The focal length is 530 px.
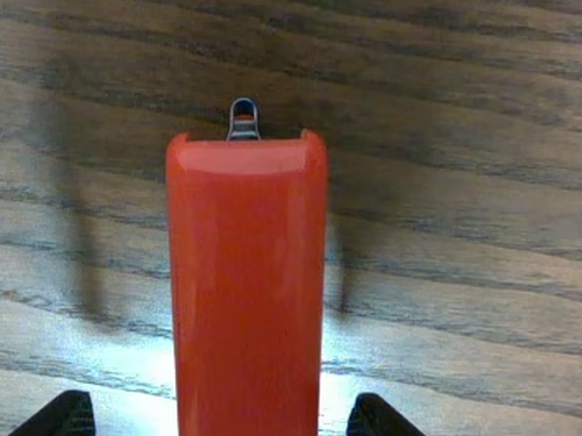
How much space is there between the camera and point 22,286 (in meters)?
0.101

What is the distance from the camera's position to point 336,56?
95 millimetres

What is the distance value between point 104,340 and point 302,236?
0.188ft

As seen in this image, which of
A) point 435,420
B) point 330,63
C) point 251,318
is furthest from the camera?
point 435,420

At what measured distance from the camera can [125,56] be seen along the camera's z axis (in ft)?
0.296

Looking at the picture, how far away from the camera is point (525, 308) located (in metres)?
0.115

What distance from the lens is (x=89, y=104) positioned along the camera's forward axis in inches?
3.62

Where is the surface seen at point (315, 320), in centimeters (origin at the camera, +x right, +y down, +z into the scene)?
(0.3, 1.5, 7.8)

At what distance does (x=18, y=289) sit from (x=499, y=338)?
0.100 meters

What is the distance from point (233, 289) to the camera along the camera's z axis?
0.073m

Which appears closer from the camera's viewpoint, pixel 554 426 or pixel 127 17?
pixel 127 17

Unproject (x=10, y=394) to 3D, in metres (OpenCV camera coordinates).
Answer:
(-0.062, 0.039, 0.109)

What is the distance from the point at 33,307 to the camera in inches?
4.05

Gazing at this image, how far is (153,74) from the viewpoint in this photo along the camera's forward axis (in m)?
0.092

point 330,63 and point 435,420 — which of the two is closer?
point 330,63

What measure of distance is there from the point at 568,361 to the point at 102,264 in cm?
9.9

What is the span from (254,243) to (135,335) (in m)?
0.050

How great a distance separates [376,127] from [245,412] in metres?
0.055

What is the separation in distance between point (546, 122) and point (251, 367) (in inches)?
2.73

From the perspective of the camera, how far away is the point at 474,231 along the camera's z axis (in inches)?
4.25

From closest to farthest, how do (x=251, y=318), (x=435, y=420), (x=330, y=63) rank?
(x=251, y=318) < (x=330, y=63) < (x=435, y=420)

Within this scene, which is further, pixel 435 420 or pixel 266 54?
pixel 435 420

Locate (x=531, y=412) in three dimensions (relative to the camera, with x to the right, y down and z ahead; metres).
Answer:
(0.052, 0.043, 0.124)
